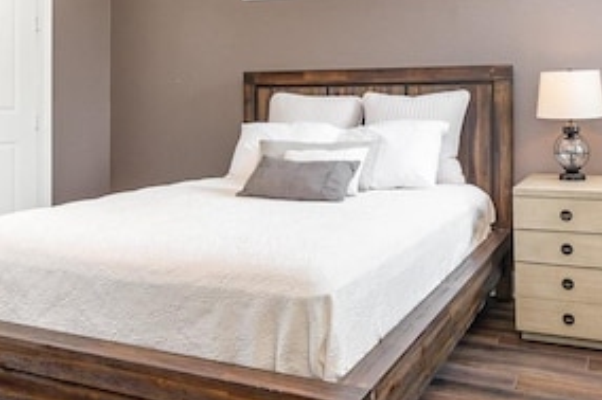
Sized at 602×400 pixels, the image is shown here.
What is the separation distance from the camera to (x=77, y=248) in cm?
195

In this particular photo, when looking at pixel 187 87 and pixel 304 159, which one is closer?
pixel 304 159

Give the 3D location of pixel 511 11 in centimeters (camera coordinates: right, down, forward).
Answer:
(119, -106, 335)

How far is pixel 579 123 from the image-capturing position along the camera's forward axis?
324 cm

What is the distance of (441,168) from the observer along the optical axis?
326cm

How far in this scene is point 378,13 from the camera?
3.75 m

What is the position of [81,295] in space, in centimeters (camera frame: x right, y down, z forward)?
(-61, 27, 189)

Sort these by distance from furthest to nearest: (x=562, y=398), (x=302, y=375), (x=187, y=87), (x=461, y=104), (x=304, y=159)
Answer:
(x=187, y=87), (x=461, y=104), (x=304, y=159), (x=562, y=398), (x=302, y=375)

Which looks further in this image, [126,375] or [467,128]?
[467,128]

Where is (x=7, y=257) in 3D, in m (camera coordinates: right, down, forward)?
(-0.88, 0.17, 2.05)

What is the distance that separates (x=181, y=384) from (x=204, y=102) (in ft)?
9.95

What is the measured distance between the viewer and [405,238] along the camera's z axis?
2.02 meters

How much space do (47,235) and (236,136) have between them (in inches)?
92.6

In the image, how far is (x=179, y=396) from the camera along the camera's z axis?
5.44 ft

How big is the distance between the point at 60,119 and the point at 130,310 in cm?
303

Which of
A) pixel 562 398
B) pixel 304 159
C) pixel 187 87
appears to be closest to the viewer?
pixel 562 398

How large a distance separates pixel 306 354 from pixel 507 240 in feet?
6.44

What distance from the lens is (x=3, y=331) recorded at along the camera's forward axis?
6.47ft

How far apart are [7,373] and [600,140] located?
2.86 metres

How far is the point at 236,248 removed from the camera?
1772 millimetres

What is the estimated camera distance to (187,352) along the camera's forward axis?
5.64 ft

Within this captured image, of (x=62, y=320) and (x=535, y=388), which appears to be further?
(x=535, y=388)

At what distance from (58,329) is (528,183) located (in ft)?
6.84
